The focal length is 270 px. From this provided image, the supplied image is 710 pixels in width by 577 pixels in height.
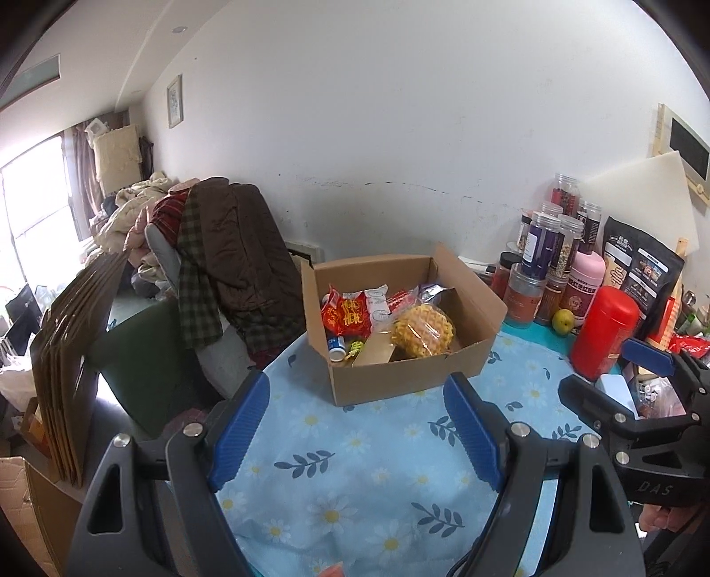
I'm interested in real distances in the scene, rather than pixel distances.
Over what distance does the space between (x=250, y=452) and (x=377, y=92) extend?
86.2cm

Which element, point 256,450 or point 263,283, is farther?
point 263,283

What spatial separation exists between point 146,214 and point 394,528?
1.65 metres

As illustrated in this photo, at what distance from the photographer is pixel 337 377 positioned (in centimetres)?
31.1

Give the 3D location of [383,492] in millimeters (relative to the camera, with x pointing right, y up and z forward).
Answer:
(33, -212, 245)

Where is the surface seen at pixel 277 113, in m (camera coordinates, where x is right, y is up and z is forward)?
(-0.294, 0.716, 0.835)

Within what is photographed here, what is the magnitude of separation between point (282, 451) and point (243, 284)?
0.65 meters

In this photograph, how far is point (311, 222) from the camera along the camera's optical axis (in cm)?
100.6

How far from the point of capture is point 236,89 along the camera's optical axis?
2.889 feet

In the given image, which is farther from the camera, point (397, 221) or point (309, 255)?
point (309, 255)

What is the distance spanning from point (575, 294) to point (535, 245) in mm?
164

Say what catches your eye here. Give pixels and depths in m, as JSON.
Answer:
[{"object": "table", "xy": [355, 470], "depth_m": 0.271}]

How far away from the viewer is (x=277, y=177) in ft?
3.27

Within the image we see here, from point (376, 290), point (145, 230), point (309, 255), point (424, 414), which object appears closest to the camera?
point (424, 414)

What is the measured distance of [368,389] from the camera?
33.5cm

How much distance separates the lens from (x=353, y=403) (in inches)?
13.85

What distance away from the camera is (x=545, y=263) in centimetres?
39.9

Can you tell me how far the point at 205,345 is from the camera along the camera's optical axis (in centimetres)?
71.5
